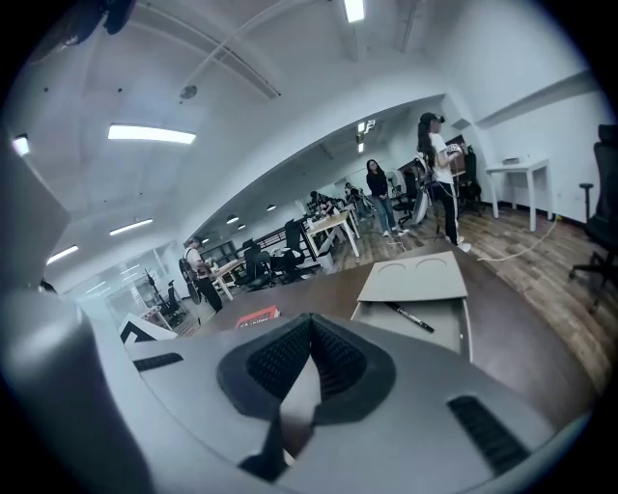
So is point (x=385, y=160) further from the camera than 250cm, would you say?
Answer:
Yes
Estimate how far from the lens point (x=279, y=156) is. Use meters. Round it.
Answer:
Somewhere near 2.32m.
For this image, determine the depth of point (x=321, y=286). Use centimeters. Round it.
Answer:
Estimated at 57cm.
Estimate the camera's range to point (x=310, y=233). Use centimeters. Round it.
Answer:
Close to 243cm.
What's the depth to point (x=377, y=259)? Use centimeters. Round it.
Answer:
The depth is 205cm.
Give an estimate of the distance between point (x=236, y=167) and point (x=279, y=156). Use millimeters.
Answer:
It's about 999mm.
